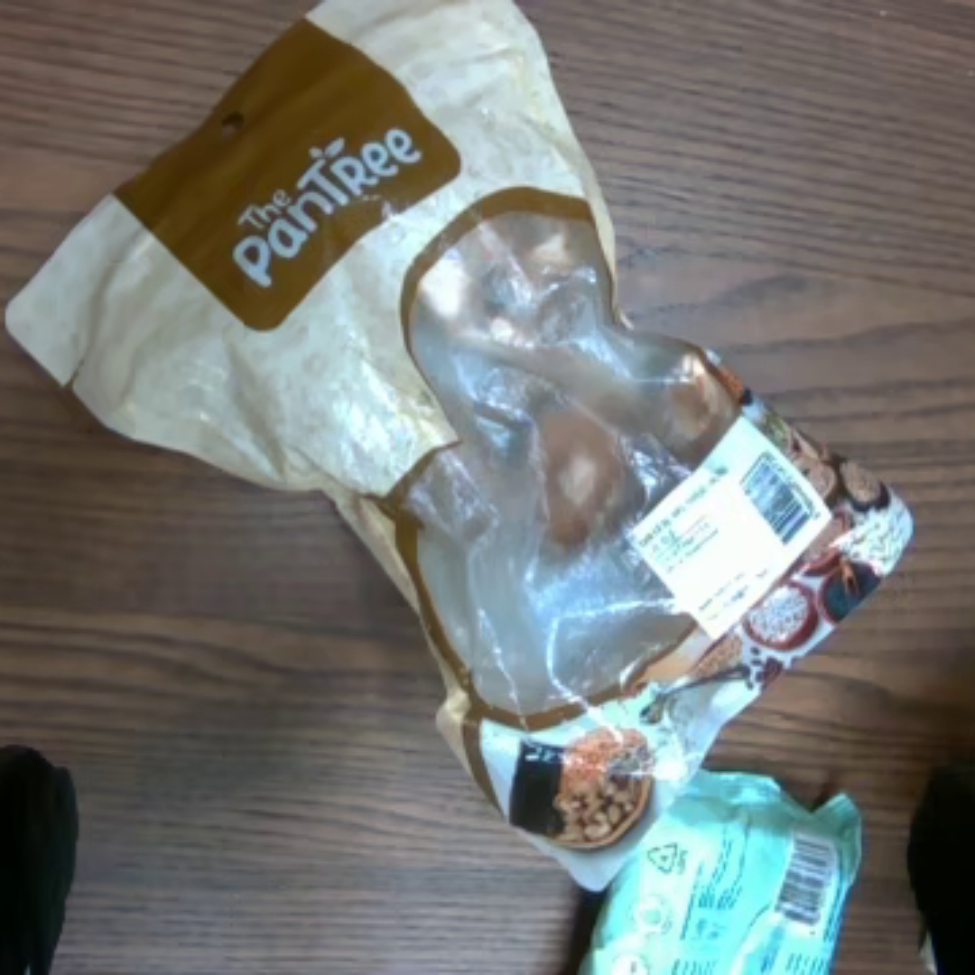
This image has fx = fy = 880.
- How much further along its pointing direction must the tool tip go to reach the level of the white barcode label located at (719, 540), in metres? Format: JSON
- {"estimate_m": 0.132}
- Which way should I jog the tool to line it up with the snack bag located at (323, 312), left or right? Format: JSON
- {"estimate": "left"}
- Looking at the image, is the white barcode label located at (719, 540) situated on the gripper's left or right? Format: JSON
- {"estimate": "right"}
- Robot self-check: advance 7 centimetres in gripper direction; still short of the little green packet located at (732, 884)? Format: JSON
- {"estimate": true}
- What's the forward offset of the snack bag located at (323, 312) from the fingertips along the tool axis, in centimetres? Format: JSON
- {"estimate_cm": 12.6}
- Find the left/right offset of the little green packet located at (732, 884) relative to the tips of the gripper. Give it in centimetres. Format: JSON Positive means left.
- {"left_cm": -7.4}
